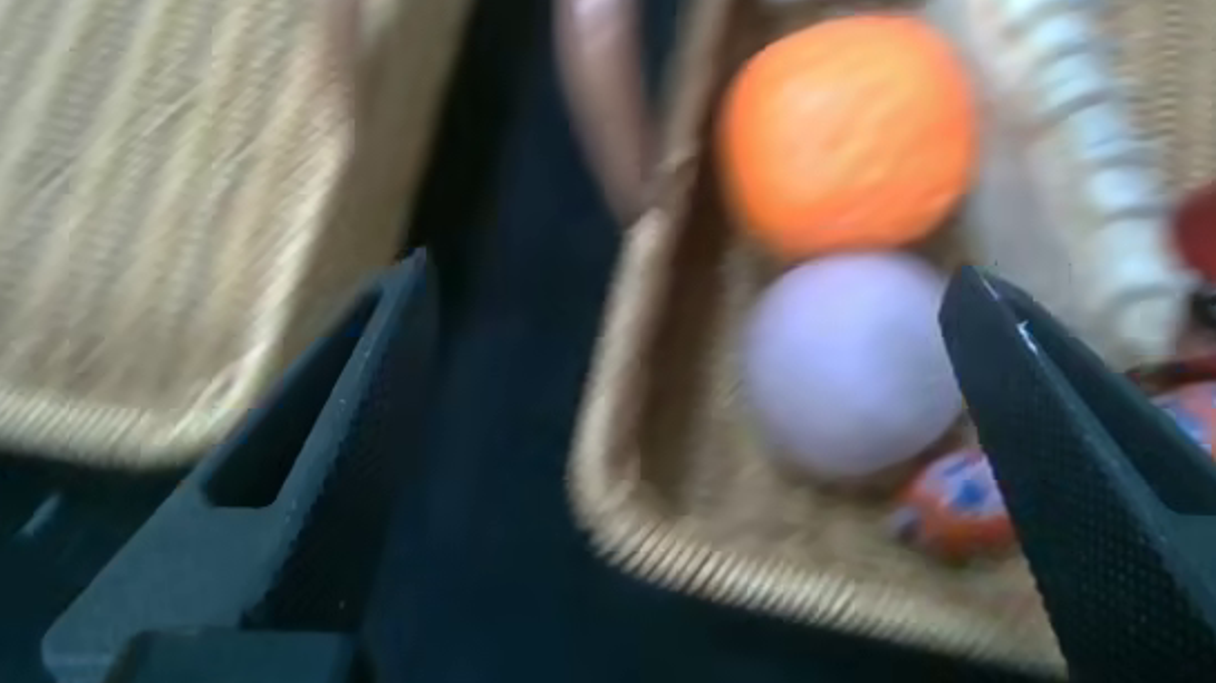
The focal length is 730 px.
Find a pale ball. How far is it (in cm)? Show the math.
Position in the image: (853, 364)
Opposite edges: (831, 258), (865, 479)
Size in pixels = sqrt((865 - 831)^2 + (479 - 258)^2) = 224 px
Real size ≈ 6.4 cm
Depth = focal length * real size / size in pixels = 730 * 6.4 / 224 = 20.9 cm
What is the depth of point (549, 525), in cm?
23.7
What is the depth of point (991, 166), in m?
0.232
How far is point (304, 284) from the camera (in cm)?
19.0
